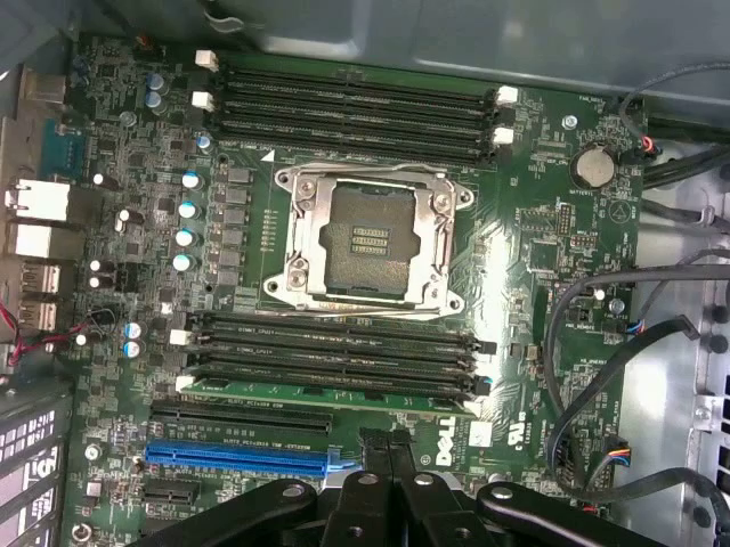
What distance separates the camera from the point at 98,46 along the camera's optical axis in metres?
0.229

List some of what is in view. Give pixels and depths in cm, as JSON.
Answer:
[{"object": "green motherboard", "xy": [549, 227], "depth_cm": 23.8}, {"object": "silver processor socket", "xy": [366, 234], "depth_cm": 23.1}, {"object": "bright blue plastic slot strip", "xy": [238, 458], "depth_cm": 22.2}]

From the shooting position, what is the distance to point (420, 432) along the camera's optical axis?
9.24 inches

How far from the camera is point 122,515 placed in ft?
0.749

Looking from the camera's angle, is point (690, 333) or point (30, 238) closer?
point (30, 238)

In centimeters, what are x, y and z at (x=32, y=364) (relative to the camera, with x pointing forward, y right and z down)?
(21.6, -16.1, 4.2)

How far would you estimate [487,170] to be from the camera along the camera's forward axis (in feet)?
0.775

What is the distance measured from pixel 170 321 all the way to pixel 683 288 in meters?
0.285

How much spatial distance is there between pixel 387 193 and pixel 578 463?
0.172 m

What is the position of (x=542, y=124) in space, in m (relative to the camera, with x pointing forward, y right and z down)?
(0.238, 0.095, -0.082)

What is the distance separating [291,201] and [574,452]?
196 mm

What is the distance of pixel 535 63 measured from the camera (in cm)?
21.8

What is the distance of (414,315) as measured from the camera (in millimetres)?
233

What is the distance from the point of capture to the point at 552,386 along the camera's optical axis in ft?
0.749

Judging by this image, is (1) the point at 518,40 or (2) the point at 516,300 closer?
(1) the point at 518,40

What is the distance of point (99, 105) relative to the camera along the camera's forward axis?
0.228 metres

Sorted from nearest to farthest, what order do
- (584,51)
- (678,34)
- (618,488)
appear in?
1. (678,34)
2. (584,51)
3. (618,488)

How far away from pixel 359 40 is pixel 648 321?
0.218 m
